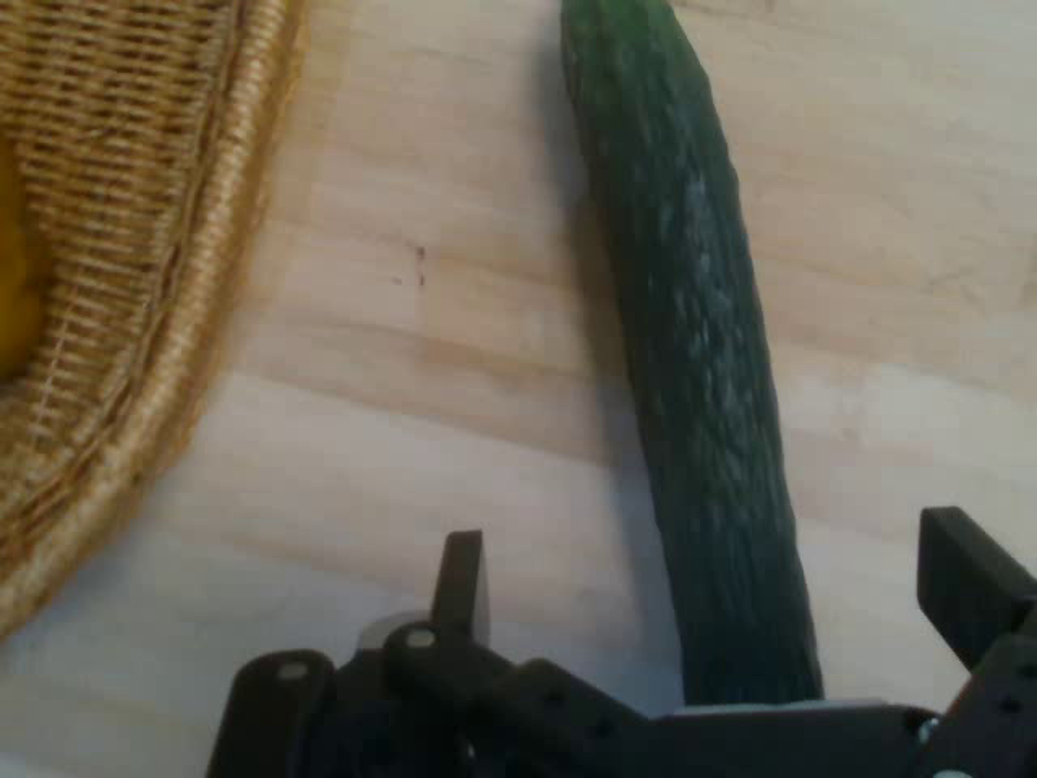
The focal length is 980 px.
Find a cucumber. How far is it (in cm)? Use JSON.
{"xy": [665, 182], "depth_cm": 24.4}
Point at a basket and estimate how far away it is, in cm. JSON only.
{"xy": [141, 106], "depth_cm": 28.9}
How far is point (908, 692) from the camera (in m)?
0.265
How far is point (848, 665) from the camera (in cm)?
26.7
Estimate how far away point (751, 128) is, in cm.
29.2
